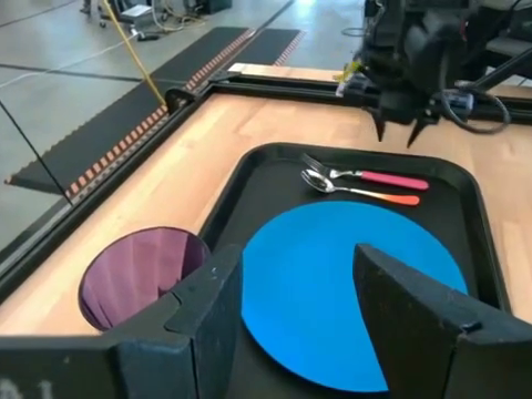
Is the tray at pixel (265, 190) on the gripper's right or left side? The tray at pixel (265, 190) lies to the gripper's left.
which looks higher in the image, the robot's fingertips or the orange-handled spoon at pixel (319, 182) The orange-handled spoon at pixel (319, 182) is higher in the image.
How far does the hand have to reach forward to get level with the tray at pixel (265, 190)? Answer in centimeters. The forward offset of the tray at pixel (265, 190) from the gripper's fingertips along the gripper's pointing direction is 43.2cm.
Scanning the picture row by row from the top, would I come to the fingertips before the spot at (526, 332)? Yes.
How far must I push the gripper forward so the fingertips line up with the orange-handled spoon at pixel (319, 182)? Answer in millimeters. Along the gripper's pointing direction, the orange-handled spoon at pixel (319, 182) lies ahead of the fingertips by 427mm.
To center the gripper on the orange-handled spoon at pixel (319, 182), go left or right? The orange-handled spoon at pixel (319, 182) is positioned to the gripper's right.
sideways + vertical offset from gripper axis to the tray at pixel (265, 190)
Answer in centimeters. The sideways and vertical offset from the gripper's axis to the tray at pixel (265, 190) is 1.4cm left and 11.5cm down.
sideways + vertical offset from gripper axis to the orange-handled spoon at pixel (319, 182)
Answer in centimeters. Aligning the claw with the orange-handled spoon at pixel (319, 182) in the gripper's own frame takes 6.9cm right and 10.1cm down.
